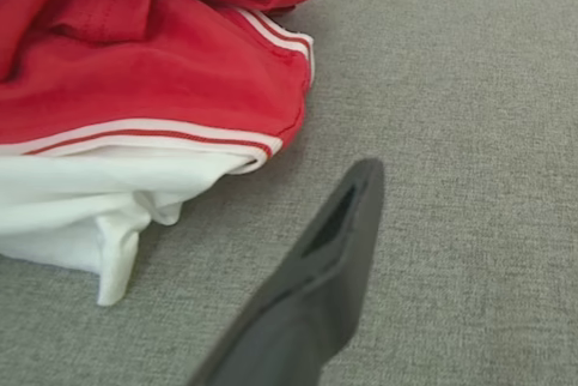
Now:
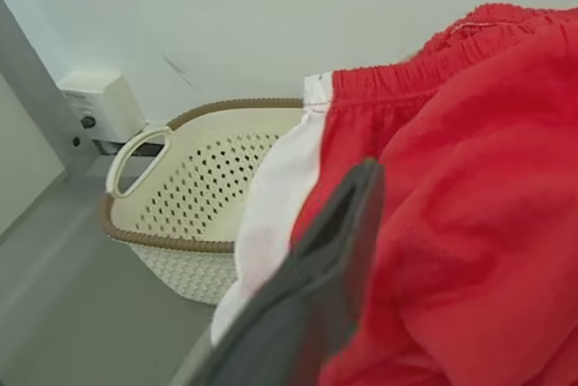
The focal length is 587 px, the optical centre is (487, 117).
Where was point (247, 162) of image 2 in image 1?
out of view
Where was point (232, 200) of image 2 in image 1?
out of view
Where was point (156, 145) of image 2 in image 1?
out of view
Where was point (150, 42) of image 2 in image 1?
out of view
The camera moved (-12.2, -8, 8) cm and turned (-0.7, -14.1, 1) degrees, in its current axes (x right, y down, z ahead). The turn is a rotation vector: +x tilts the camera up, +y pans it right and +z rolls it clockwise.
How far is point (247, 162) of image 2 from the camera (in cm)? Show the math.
In image 1: out of view, so can't triangulate
Depth ≈ 70.0 cm
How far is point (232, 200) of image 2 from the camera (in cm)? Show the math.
In image 1: out of view, so can't triangulate
Depth ≈ 71.2 cm
